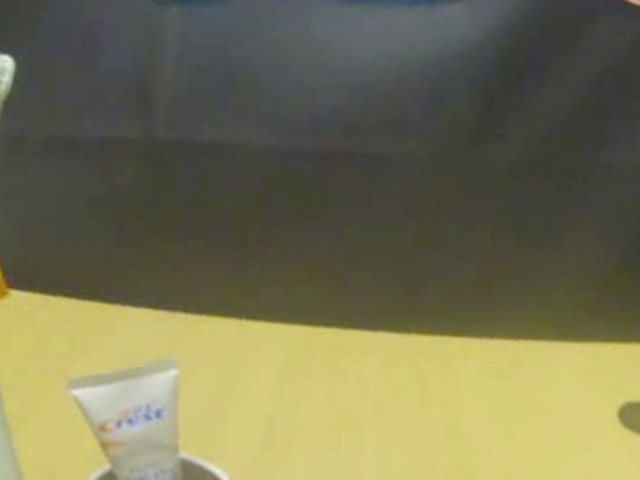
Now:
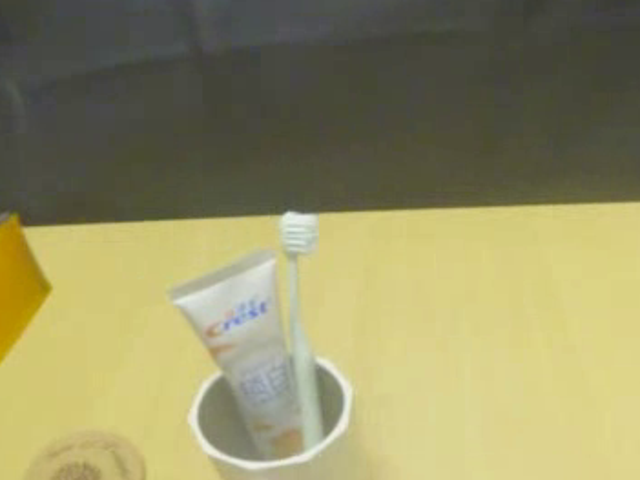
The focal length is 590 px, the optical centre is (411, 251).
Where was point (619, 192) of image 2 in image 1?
[541, 325]
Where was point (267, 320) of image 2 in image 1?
[161, 425]
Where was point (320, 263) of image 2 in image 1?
[230, 367]
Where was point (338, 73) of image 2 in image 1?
[279, 178]
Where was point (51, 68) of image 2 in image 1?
[8, 123]
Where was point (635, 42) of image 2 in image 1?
[576, 178]
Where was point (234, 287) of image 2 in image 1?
[132, 389]
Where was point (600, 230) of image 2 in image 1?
[516, 363]
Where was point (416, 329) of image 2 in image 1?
[315, 446]
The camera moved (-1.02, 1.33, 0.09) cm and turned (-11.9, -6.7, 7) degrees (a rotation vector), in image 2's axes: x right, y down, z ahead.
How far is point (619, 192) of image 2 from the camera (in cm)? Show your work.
Match in image 1: (541, 325)
Lens distortion: too large to triangulate
Estimated depth ~ 68.4 cm
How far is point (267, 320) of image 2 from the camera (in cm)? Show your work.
Match in image 1: (161, 425)
Lens distortion: too large to triangulate
Estimated depth ~ 26.4 cm
